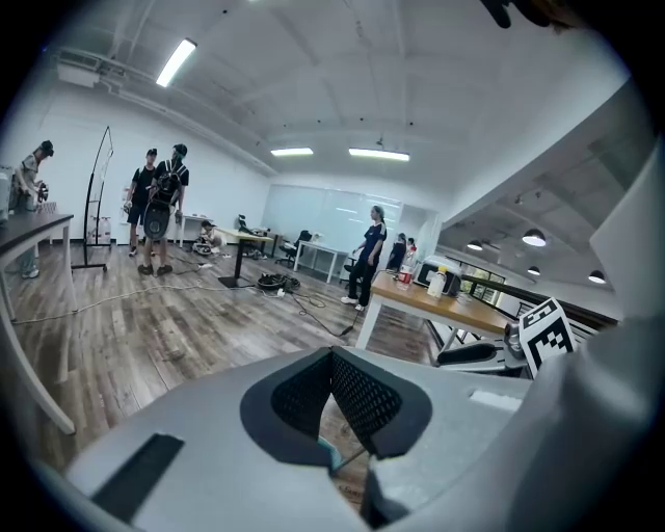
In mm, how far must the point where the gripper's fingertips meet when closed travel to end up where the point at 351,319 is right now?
2006

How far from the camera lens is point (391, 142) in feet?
9.774

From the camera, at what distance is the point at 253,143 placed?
353.9 centimetres

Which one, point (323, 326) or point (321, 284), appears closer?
point (323, 326)

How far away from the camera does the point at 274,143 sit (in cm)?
407.4

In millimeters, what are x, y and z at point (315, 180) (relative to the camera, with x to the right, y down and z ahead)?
(-489, -2662, 4416)

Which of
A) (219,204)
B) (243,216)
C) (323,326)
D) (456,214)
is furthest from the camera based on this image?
(243,216)

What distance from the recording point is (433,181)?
3297 millimetres

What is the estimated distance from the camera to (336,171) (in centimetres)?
418.1

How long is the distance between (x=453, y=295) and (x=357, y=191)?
12.473 feet

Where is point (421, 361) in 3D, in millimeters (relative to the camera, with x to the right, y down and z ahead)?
(932, 972, 1364)

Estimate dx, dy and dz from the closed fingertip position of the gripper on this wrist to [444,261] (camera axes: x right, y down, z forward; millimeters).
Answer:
(807, -99, 887)

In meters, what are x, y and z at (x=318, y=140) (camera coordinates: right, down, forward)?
(-0.358, -3.513, 3.656)

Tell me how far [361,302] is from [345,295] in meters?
0.504

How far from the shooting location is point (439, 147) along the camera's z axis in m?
2.503

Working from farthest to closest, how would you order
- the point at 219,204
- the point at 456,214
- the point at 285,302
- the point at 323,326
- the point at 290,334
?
the point at 219,204
the point at 456,214
the point at 285,302
the point at 323,326
the point at 290,334

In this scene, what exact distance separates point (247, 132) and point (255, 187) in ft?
5.968

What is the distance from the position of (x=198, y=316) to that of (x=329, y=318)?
1.398m

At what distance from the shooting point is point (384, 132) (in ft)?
8.749

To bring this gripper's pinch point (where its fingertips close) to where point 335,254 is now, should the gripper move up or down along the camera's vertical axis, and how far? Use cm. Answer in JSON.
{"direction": "up", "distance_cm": 34.5}

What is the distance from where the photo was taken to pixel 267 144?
3.966 m

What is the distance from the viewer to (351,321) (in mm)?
1944

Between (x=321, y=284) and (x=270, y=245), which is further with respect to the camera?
(x=270, y=245)

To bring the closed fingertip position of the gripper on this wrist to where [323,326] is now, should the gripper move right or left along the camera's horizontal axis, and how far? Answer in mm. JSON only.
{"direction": "left", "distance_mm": 93}

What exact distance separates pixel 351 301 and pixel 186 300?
89.57 inches

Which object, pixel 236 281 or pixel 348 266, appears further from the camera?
pixel 348 266

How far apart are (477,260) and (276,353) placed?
7334mm
